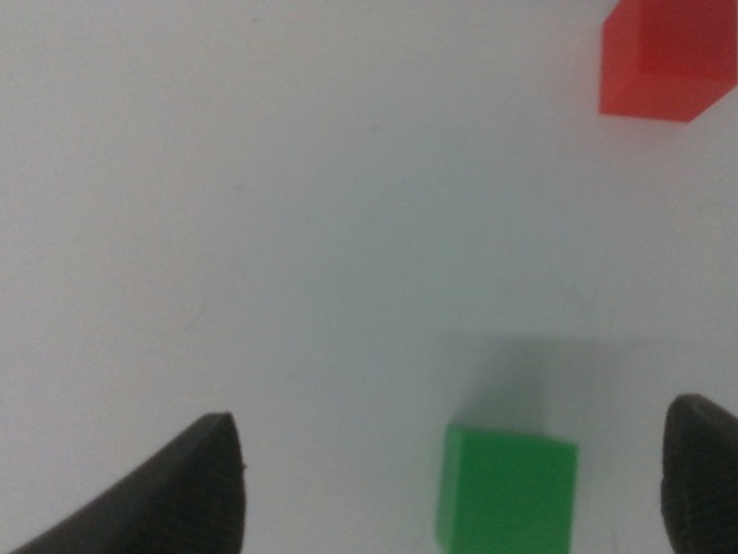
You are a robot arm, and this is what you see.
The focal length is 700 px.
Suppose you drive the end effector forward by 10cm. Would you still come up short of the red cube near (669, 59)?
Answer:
yes
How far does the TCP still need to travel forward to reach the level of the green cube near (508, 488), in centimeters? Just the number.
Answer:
14.0
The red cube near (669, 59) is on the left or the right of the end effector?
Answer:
right
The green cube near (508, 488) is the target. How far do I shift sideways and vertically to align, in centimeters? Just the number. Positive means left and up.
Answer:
-2.6, -11.4
